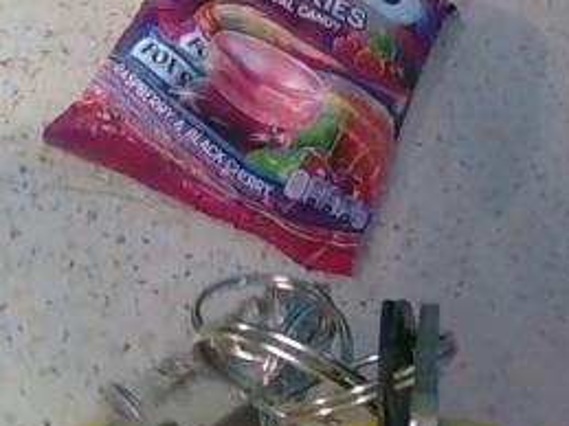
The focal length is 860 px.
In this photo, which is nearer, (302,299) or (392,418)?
(392,418)

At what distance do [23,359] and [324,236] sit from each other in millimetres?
116

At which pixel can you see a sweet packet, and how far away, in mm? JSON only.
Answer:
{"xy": [253, 73], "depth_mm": 350}

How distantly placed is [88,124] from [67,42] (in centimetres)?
5.2

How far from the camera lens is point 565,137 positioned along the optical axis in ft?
1.347

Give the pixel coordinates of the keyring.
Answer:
(409, 365)

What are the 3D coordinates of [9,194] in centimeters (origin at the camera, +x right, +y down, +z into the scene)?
(-10.0, -0.8, 33.4)

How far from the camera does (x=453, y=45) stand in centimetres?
41.7

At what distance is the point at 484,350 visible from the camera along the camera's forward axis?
35.5 cm

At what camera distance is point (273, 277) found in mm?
336

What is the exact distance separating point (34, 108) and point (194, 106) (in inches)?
2.53

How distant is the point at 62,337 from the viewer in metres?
0.318

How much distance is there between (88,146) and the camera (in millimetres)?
335

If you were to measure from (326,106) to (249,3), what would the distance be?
0.176 ft

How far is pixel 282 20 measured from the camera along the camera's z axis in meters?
0.356

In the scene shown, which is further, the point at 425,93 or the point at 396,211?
the point at 425,93

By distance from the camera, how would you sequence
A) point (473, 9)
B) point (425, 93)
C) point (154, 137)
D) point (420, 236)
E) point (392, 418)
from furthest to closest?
point (473, 9), point (425, 93), point (420, 236), point (154, 137), point (392, 418)

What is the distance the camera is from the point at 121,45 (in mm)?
347

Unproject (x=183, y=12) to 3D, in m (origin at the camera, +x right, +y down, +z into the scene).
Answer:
(-0.040, -0.080, 0.347)
